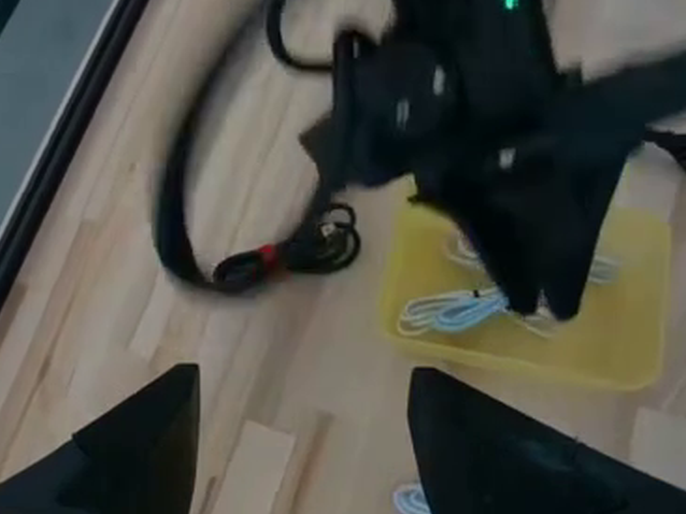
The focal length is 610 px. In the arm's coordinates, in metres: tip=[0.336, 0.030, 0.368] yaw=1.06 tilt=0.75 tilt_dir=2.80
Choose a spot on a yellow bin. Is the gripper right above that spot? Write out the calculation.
Yellow bin: at (602, 348)
Spot straight below the gripper: (354, 506)
Gap right in the image ≈ 0.199 m
Gap up in the image ≈ 0.114 m
Image right, in the arm's axes = (cos(yaw), sin(yaw)) = (cos(1.06), sin(1.06)) = (0.489, 0.872)
Image up, in the arm's axes = (-sin(yaw), cos(yaw)) = (-0.872, 0.489)
Move = gap right · image right + gap up · image up = 0.199 · (0.489, 0.872) + 0.114 · (-0.872, 0.489) = (-0.002, 0.229) m
New position = tip + move = (0.336, 0.030) + (-0.002, 0.229) = (0.334, 0.259) m
Distance to move = √((-0.002)² + 0.229²) = 0.229 m
Lined up (within 0.02 m)? 0.229 ≥ 0.02, so no
